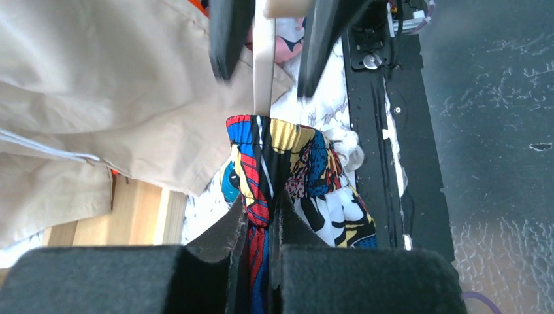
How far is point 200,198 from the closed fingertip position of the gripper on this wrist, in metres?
0.37

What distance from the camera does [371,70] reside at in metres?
0.48

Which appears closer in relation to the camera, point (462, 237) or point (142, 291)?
point (142, 291)

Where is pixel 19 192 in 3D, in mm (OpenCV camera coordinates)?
(-438, 54, 470)

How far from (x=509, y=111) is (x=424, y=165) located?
5.79 inches

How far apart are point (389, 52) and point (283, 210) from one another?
45.6 centimetres

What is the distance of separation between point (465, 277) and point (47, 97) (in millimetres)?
575

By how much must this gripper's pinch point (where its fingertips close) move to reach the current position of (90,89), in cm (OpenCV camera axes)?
(-20.1, -9.7, 15.9)

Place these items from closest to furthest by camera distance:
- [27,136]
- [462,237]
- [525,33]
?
[27,136], [462,237], [525,33]

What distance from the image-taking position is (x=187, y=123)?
479 millimetres

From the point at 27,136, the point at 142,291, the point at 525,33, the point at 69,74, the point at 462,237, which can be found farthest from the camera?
the point at 525,33

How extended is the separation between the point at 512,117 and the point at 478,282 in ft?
0.80

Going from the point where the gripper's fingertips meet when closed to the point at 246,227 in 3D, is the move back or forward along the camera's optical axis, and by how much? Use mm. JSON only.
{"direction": "back", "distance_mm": 56}

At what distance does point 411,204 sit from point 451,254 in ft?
0.27

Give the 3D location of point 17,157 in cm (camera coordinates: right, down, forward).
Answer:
(-39.8, -0.5, 42.3)

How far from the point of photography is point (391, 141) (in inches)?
17.53

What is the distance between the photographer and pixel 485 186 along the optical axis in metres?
0.40

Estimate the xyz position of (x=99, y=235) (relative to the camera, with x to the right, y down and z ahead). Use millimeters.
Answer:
(-330, 138, 513)

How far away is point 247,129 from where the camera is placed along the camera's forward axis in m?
0.10

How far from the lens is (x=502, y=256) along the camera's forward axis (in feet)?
1.23

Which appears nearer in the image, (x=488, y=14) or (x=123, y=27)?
(x=123, y=27)

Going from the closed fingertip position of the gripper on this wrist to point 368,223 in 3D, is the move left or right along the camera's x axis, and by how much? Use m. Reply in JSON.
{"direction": "right", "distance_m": 0.075}

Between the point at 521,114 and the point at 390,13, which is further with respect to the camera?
the point at 390,13

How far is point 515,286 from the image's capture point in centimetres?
36.2

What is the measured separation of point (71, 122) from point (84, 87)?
9.3 centimetres

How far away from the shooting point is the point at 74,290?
30mm

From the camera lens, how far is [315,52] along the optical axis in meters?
0.09
